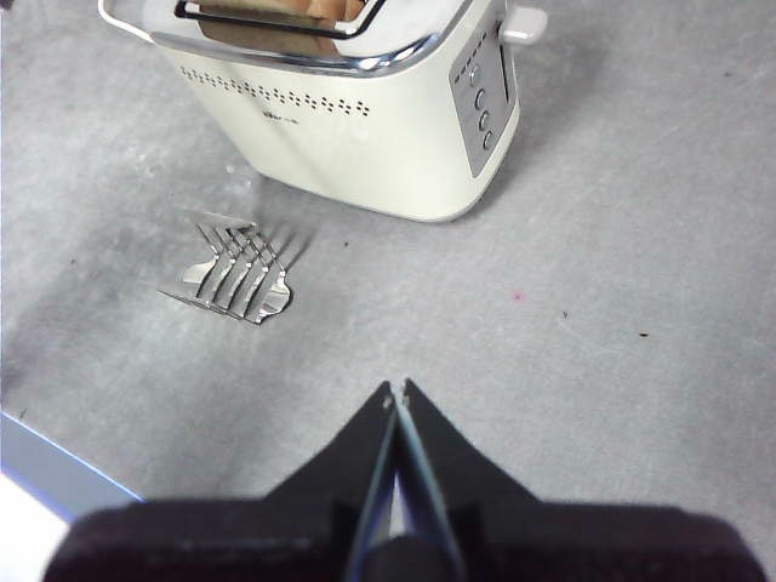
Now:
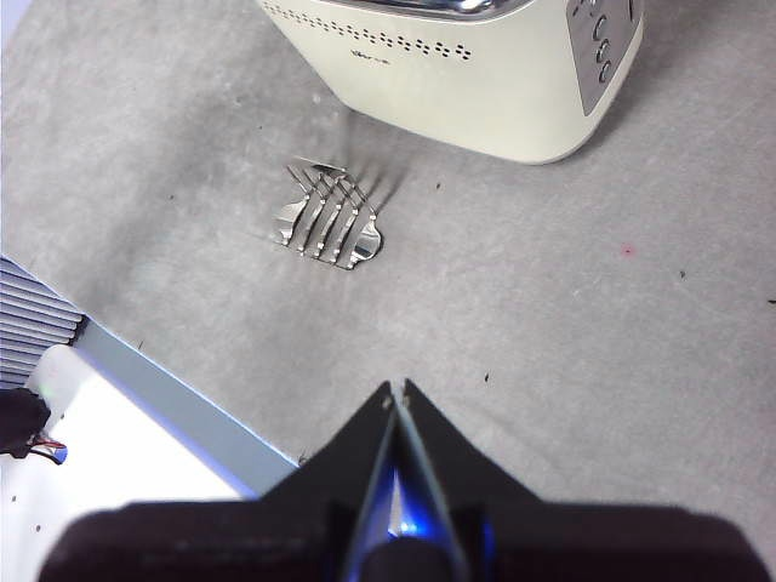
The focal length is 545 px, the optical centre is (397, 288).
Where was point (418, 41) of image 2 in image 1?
[323, 99]
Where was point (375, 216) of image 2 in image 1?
[285, 272]
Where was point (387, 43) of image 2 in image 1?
[295, 102]
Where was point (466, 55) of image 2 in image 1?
[365, 111]
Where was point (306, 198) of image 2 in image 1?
[215, 258]
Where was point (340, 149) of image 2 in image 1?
[251, 213]
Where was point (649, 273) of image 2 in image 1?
[537, 315]
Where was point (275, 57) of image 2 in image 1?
[192, 133]
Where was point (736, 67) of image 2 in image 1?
[597, 144]
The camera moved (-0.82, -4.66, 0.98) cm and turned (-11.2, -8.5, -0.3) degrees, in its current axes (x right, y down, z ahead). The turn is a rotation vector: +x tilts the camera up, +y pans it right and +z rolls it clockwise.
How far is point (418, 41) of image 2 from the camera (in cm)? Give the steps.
Match in image 1: (323, 99)
Lens distortion: small
With the camera's turn undone = (323, 99) rotated by (11.2, 8.5, 0.3) degrees = (403, -29)
Shift in y = -29 - 41 = -70 px
Pixels from centre = -29 - 288 = -317 px
Depth = (focal length * move down - pixels from centre * move ahead) / shift = (545 * (-4.66) - (-317) * 0.98) / (-70) = (-2539.7 - (-310.66)) / (-70) = -2229.04 / (-70) = 31.8 cm
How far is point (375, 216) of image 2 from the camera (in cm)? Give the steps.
Match in image 1: (285, 272)
Lens distortion: small
With the camera's turn undone = (285, 272) rotated by (11.2, 8.5, 0.3) degrees = (366, 164)
Shift in y = 164 - 216 = -52 px
Pixels from centre = 164 - 288 = -124 px
Depth = (focal length * move down - pixels from centre * move ahead) / shift = (545 * (-4.66) - (-124) * 0.98) / (-52) = (-2539.7 - (-121.52)) / (-52) = -2418.18 / (-52) = 46.5 cm
